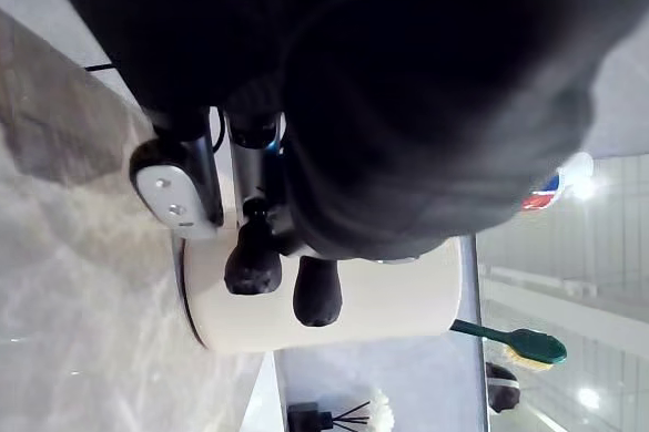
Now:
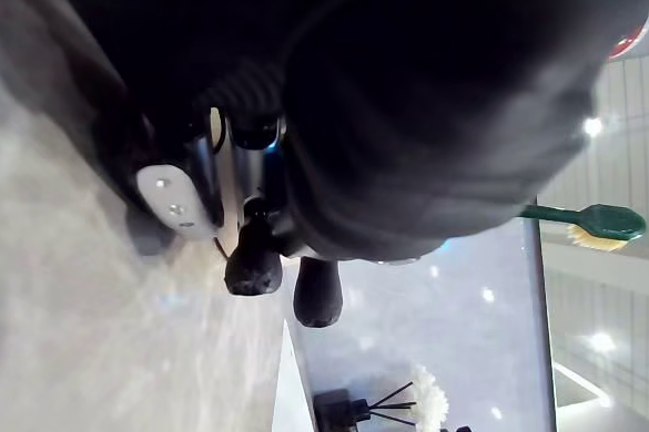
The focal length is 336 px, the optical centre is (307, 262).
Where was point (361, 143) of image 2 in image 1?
on the gripper
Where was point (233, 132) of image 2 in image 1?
on the gripper
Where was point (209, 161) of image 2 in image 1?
on the gripper
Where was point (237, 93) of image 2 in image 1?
on the gripper
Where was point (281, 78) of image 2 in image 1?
on the gripper
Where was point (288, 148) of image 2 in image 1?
on the gripper
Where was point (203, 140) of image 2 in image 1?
on the gripper
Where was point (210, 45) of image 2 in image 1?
on the gripper
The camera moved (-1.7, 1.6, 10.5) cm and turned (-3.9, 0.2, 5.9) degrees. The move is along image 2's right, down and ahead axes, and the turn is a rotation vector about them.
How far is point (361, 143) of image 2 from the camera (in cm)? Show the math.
Same point in image 1: it moves with the camera, so can't triangulate
Estimated depth ~ 5.8 cm
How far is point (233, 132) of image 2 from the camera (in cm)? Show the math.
Same point in image 1: it moves with the camera, so can't triangulate
Estimated depth ~ 9.1 cm
